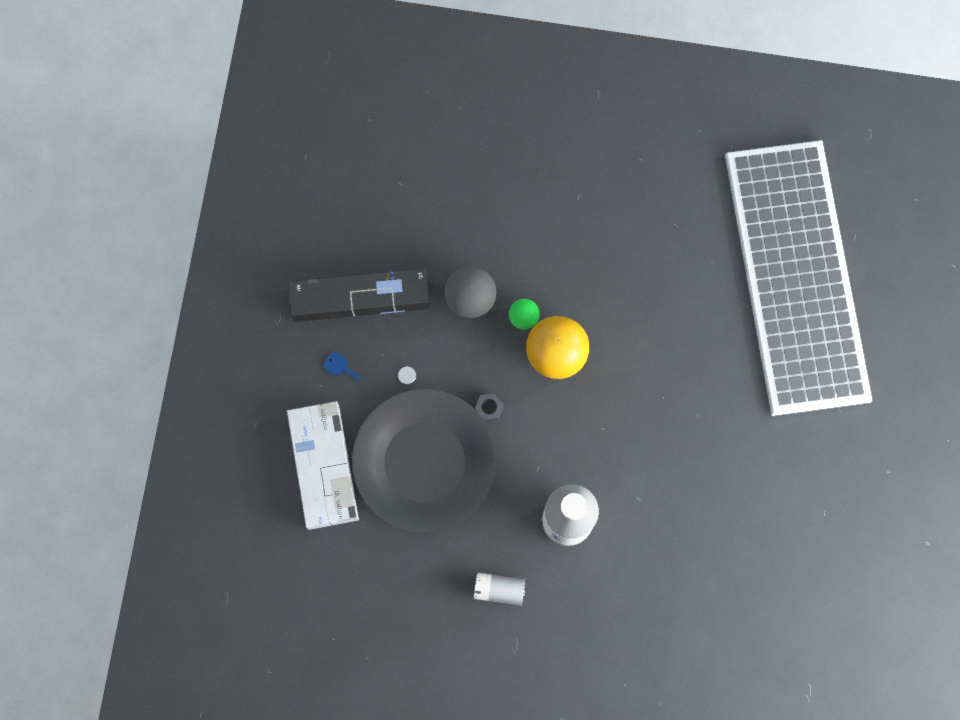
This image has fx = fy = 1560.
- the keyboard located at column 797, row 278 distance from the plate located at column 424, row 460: 0.5 m
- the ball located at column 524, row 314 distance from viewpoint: 2.0 m
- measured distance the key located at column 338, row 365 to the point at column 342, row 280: 0.1 m
